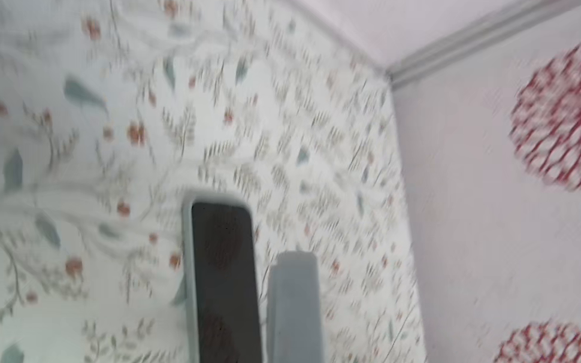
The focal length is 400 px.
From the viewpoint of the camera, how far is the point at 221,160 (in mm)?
395

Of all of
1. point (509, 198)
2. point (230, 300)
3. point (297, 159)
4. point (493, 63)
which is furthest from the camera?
point (493, 63)

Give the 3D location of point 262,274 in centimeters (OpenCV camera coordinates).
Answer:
(-2.9, 8.8, 39.9)

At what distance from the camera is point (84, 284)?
272 mm

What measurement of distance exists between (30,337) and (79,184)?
98 mm

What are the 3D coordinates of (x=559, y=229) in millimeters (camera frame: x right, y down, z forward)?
(408, 70, 600)

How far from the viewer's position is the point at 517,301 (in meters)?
0.620

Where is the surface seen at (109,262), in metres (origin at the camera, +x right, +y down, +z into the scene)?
(-0.130, 0.055, 0.289)

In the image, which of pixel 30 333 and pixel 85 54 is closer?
pixel 30 333

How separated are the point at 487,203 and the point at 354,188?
0.864 feet

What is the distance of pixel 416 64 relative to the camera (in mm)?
782

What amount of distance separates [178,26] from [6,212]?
0.224 meters

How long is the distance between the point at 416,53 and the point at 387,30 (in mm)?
96

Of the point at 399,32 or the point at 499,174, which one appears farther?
the point at 399,32

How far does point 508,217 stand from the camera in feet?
2.135

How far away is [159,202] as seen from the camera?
333 mm

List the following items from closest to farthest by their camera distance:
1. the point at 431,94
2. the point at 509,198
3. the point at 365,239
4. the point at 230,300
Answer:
the point at 230,300 < the point at 365,239 < the point at 509,198 < the point at 431,94

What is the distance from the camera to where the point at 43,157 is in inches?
10.78

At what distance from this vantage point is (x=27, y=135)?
0.270m

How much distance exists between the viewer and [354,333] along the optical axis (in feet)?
1.613

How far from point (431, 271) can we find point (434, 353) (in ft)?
0.441

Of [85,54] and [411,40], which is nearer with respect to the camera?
[85,54]

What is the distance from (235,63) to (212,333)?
26.4 cm
